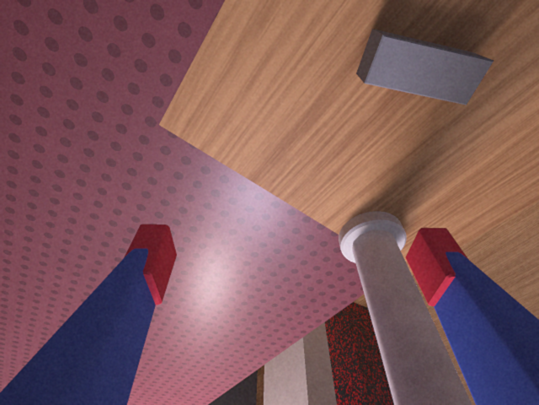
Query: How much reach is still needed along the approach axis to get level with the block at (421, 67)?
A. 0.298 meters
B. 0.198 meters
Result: B
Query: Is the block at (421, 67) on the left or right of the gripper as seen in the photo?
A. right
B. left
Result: A
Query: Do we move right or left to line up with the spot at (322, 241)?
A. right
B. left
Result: A
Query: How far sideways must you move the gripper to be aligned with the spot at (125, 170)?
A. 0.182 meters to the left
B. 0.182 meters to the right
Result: A
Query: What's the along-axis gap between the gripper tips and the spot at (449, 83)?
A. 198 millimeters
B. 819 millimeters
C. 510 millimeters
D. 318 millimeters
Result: A
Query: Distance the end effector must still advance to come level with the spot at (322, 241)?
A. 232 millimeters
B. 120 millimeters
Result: A
